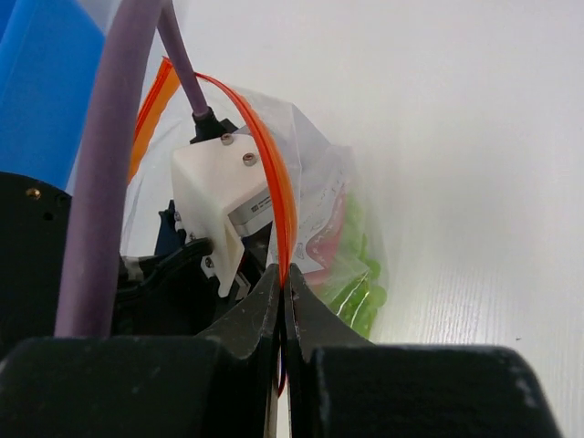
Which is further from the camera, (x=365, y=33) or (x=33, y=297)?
(x=365, y=33)

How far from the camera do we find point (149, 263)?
6.99 inches

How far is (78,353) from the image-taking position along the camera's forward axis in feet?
0.11

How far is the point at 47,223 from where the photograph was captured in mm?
99

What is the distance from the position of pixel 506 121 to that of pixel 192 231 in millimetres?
310

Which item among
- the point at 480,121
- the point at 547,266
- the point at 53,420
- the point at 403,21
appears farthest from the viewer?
the point at 403,21

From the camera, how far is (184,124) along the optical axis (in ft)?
1.33

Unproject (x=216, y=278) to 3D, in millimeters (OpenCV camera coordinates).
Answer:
(-36, 27, 172)

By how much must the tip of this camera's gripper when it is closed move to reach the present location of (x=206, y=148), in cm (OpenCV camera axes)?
(-3.4, -5.3, 1.1)

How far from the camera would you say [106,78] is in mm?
72

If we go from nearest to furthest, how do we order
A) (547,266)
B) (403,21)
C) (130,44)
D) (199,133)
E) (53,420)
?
1. (53,420)
2. (130,44)
3. (199,133)
4. (547,266)
5. (403,21)

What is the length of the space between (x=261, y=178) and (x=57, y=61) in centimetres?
34.9

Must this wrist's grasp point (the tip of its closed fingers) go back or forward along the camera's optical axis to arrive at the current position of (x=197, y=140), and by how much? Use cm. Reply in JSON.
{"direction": "forward", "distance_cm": 1.9}

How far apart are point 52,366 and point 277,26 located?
1.444ft

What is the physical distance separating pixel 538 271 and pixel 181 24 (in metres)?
0.47

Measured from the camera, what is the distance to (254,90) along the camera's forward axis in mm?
392

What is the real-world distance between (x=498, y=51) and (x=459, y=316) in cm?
25.7

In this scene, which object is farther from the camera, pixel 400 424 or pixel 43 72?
pixel 43 72

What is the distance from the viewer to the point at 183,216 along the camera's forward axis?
17.9 centimetres

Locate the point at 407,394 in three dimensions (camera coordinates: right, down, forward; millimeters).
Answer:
(10, 15, 31)

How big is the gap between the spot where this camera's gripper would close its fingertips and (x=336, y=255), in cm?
19.1

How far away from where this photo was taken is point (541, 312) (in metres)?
0.30

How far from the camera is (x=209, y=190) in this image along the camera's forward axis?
153mm

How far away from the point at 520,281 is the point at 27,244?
34.4cm

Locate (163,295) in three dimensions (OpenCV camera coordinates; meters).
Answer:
(-0.061, 0.035, 0.171)

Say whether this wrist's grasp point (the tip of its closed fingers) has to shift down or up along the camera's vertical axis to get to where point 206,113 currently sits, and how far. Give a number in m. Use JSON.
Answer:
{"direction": "up", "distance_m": 0.071}

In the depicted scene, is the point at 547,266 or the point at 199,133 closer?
the point at 199,133
